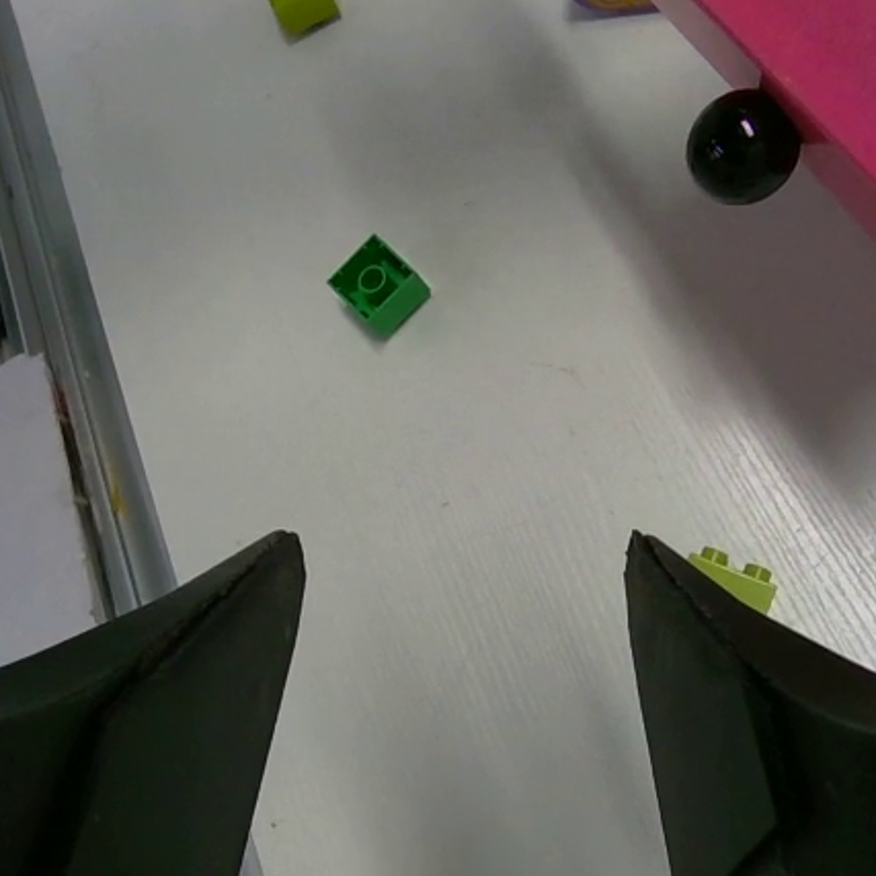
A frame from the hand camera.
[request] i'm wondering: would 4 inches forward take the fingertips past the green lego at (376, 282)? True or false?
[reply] False
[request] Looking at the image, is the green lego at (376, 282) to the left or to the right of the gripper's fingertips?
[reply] Left
